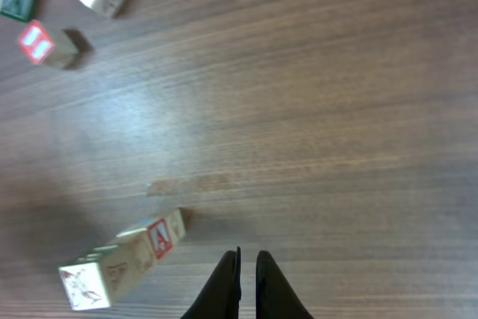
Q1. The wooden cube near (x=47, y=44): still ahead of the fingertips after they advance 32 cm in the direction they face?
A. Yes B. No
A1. B

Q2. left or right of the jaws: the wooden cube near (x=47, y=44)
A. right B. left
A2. B

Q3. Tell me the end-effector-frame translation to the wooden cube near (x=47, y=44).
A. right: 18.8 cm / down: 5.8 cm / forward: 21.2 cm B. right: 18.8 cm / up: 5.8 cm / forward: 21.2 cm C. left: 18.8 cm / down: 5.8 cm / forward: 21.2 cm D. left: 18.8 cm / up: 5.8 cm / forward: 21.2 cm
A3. D

